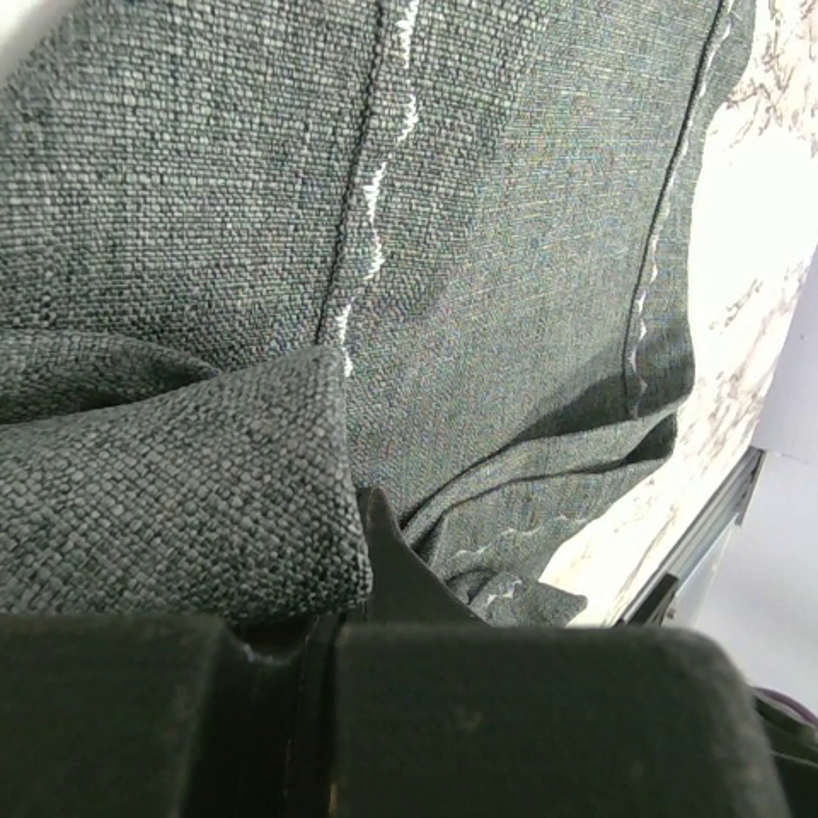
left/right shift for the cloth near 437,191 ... right by 17mm
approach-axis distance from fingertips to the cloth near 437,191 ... 46mm
